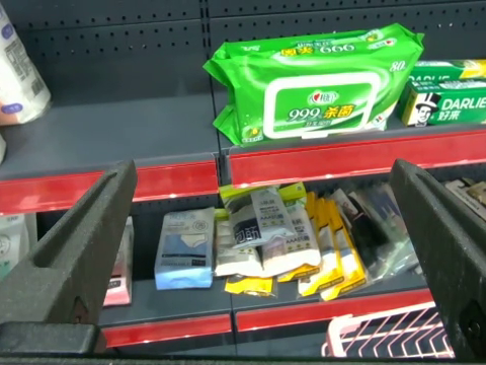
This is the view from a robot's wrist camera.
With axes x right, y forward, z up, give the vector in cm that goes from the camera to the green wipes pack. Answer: (7.6, 32.3, 9.5)
